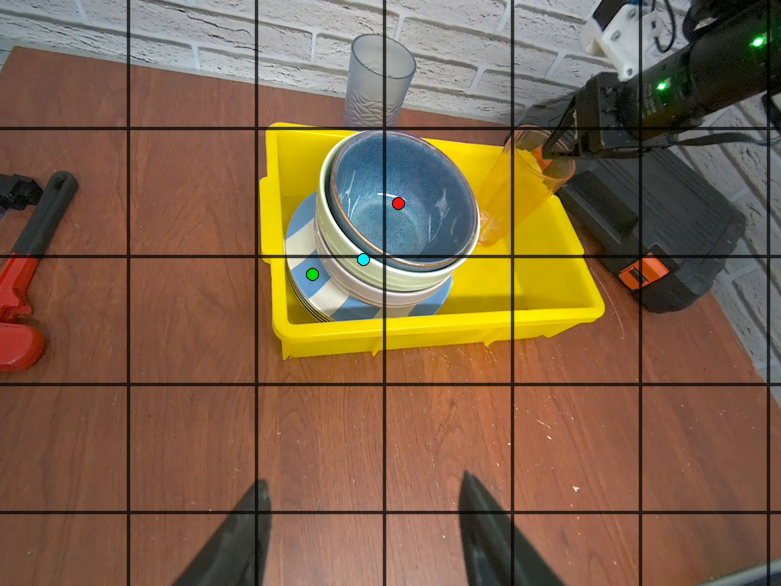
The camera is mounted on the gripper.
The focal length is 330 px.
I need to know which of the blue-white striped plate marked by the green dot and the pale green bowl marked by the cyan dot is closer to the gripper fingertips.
pale green bowl
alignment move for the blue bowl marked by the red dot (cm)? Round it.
right 4; up 2
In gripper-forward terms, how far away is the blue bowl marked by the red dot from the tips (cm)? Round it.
31
